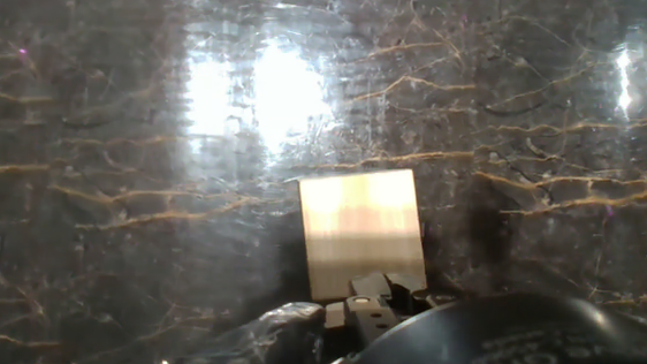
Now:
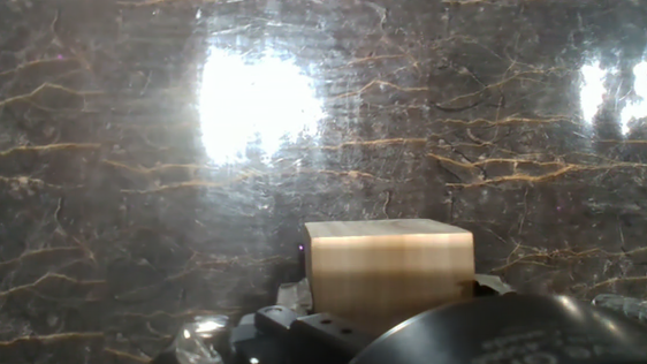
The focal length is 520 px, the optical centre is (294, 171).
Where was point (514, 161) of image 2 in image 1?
[587, 180]
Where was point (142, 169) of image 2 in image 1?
[102, 198]
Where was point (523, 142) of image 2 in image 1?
[599, 154]
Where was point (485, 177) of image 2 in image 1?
[551, 202]
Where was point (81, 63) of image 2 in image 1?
[23, 62]
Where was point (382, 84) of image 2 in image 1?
[414, 82]
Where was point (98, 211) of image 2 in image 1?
[47, 253]
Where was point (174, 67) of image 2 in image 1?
[142, 64]
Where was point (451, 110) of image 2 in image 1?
[506, 113]
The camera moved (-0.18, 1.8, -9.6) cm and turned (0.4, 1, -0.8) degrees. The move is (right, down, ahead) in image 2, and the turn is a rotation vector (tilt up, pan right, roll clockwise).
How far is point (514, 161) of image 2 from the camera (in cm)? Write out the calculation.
Same point in image 1: (587, 180)
Lens distortion: small
Without the rotation = (587, 180) rotated by (-0.4, -1, 0.8) degrees = (575, 188)
Parallax in x = 575 − 514 = 61 px
Pixels from centre = 575 − 294 = 281 px
Depth = (focal length × move right − pixels from centre × move ahead) ÷ parallax = (520 × (-0.18) − 281 × (-9.6)) ÷ 61 = (-93.6 − (-2697.6)) ÷ 61 = 2604 ÷ 61 = 42.7 cm
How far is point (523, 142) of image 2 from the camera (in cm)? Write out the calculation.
Same point in image 1: (599, 154)
Lens distortion: small
Without the rotation = (599, 154) rotated by (-0.4, -1, 0.8) degrees = (587, 162)
Parallax in x = 587 − 523 = 64 px
Pixels from centre = 587 − 294 = 293 px
Depth = (focal length × move right − pixels from centre × move ahead) ÷ parallax = (520 × (-0.18) − 293 × (-9.6)) ÷ 64 = (-93.6 − (-2812.8)) ÷ 64 = 2719.2 ÷ 64 = 42.5 cm
